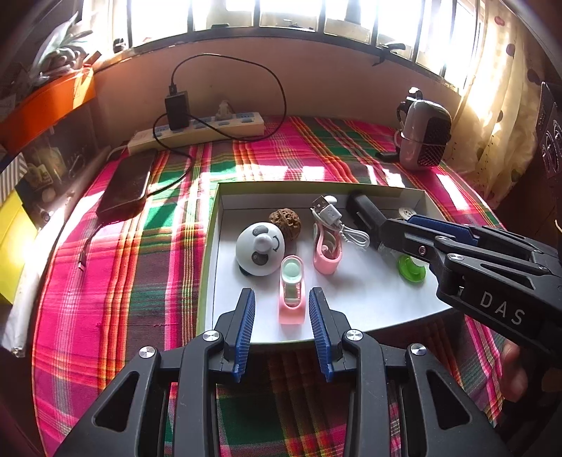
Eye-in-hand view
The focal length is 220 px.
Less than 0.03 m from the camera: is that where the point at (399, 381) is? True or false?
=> false
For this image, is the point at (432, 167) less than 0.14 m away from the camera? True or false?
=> false
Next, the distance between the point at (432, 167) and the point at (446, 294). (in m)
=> My estimate is 0.373 m.
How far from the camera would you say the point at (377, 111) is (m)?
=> The depth is 0.463 m.
